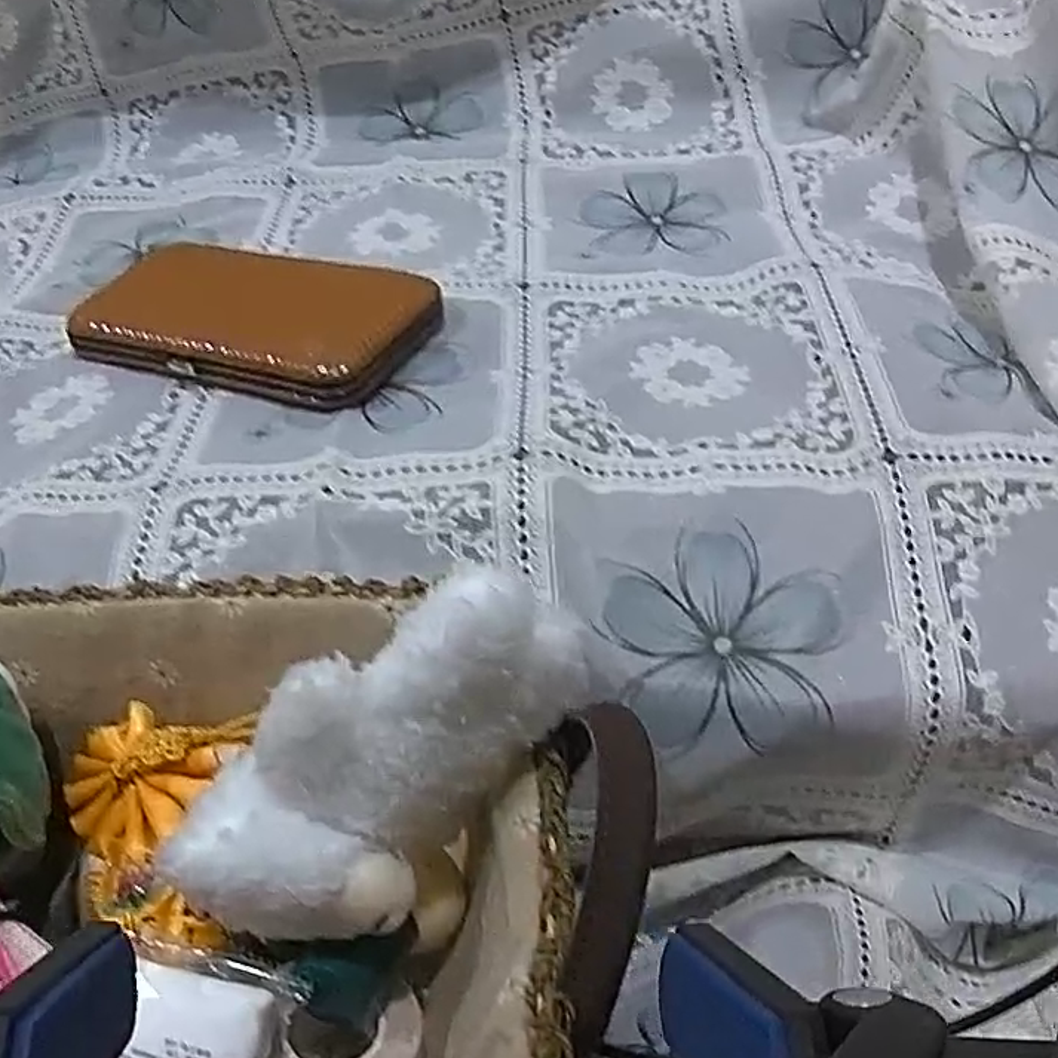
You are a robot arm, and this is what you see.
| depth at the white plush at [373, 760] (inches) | 9.6 |
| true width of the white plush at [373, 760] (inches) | 2.2 |
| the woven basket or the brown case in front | woven basket |
